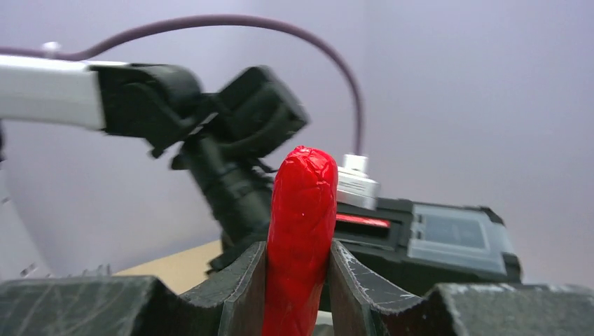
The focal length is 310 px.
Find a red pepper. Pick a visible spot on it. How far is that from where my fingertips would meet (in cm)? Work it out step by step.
Where the fingertips would meet: at (297, 246), depth ≈ 14.6 cm
Red pepper: at (301, 203), depth ≈ 12.0 cm
Forward = object depth − fingertip depth = 12.0 − 14.6 = -2.6 cm
Right of the fingertips ≈ 0.2 cm
Down from the fingertips ≈ -2.4 cm
Total distance = √(forward² + right² + down²) = √((-2.6)² + 0.2² + (-2.4)²) = 3.5 cm
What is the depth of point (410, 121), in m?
0.76
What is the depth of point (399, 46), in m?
0.74
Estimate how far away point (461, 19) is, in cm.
59.0
